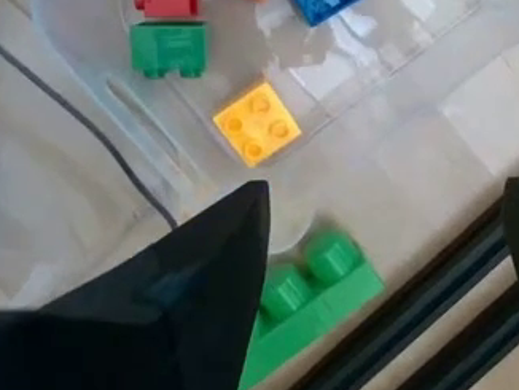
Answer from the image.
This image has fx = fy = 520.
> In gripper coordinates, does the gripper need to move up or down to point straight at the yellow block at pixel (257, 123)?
down
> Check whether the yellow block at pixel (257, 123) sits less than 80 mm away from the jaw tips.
no
